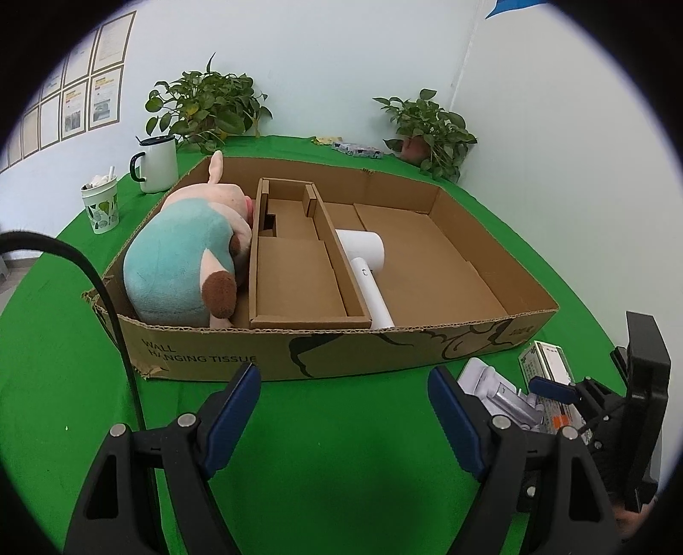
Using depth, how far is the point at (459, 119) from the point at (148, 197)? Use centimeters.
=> About 116.7 cm.
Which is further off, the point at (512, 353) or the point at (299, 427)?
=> The point at (512, 353) is further.
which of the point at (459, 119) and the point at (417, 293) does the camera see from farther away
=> The point at (459, 119) is further away.
